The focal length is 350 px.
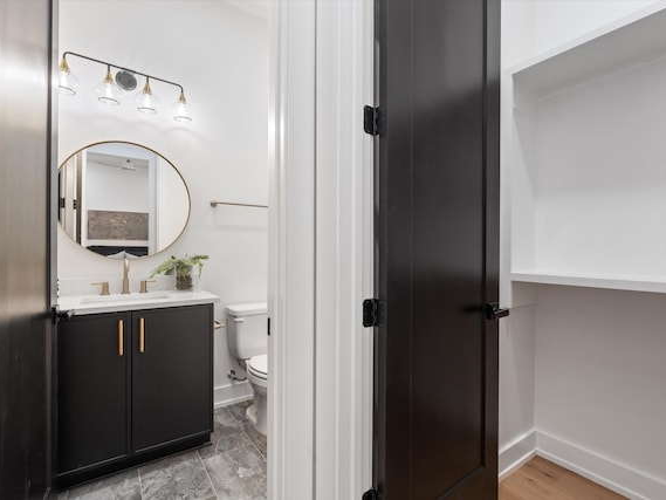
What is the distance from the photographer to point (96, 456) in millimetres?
1648

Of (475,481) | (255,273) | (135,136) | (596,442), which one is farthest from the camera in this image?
(255,273)

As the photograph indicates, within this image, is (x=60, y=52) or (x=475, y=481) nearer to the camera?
(x=475, y=481)

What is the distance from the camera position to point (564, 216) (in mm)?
1803

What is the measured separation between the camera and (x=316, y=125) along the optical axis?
1.10 meters

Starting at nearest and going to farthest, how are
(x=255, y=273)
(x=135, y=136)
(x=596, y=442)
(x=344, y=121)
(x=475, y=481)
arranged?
1. (x=344, y=121)
2. (x=475, y=481)
3. (x=596, y=442)
4. (x=135, y=136)
5. (x=255, y=273)

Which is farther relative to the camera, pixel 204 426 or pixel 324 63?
pixel 204 426

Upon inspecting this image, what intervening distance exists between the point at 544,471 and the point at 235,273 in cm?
221

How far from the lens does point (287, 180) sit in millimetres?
1076

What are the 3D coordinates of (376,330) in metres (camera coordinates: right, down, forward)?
(0.13, 0.25, 1.06)

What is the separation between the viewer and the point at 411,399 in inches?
43.7

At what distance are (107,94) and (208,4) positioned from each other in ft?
3.45

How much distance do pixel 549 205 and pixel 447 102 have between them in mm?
1010

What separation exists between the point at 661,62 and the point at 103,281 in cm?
306

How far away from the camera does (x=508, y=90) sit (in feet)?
5.53

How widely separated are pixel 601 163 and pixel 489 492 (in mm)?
1600

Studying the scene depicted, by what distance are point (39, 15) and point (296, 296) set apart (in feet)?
4.17

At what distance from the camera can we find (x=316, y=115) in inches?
43.2

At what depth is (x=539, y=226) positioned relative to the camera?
1.89 metres

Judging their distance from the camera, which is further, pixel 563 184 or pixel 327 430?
pixel 563 184

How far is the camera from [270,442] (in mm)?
1129

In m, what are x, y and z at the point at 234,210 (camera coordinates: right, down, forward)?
(-0.74, -0.30, 2.59)

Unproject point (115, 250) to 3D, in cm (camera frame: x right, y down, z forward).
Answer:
(-137, 0, 217)
